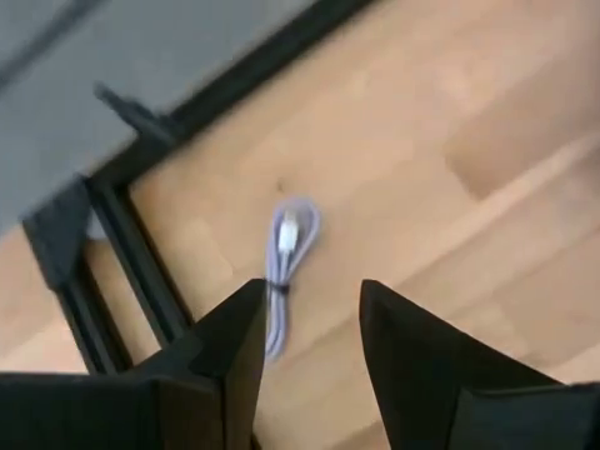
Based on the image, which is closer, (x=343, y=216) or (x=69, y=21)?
(x=343, y=216)

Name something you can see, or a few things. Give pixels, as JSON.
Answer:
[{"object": "pale cable", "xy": [291, 255]}]

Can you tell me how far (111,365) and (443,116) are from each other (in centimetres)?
26.2

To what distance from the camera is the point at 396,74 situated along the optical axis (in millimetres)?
260

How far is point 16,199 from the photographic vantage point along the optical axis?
3.866 feet

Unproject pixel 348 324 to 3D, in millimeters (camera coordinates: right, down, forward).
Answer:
(28, 60, 245)

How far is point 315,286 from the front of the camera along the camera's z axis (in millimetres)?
252

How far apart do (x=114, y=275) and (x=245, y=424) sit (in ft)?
0.744

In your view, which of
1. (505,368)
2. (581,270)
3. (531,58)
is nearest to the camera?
(505,368)

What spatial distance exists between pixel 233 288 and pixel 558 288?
187 millimetres

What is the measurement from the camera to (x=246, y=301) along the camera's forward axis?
0.291 ft

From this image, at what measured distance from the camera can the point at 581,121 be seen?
236 mm

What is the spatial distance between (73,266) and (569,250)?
307 mm

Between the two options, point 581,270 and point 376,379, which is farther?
point 581,270

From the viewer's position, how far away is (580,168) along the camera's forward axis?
23.2cm

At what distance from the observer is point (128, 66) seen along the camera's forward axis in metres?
1.123

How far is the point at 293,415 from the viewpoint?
243 mm

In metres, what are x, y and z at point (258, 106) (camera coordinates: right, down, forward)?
(-0.029, -0.081, 0.277)
